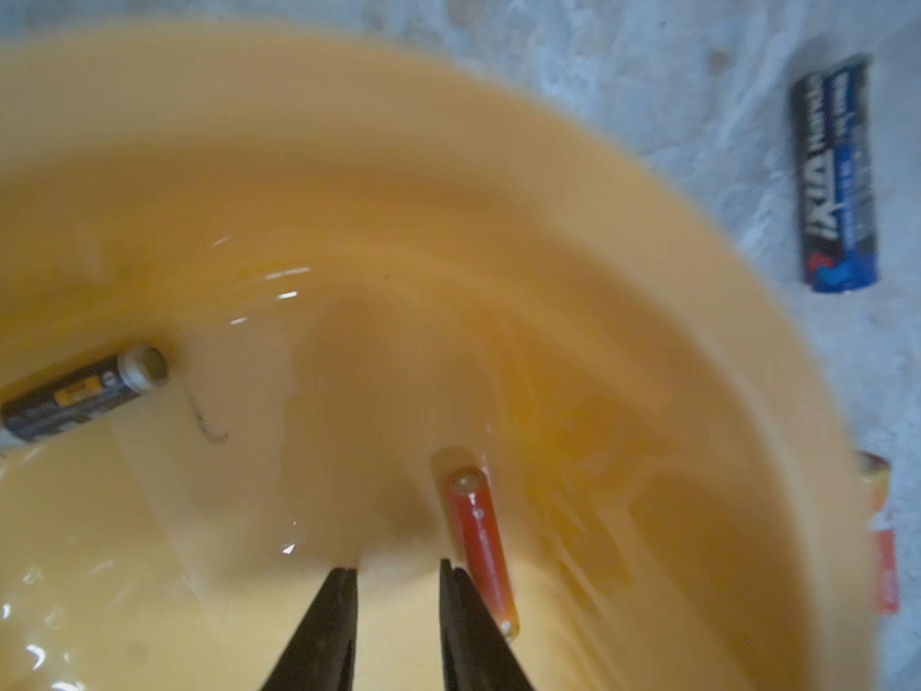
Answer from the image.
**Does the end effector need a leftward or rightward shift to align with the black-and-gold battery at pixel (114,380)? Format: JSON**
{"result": "left"}

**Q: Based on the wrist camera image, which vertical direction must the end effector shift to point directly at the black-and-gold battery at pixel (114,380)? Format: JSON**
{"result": "up"}

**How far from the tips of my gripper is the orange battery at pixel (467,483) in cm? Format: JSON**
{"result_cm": 2.9}

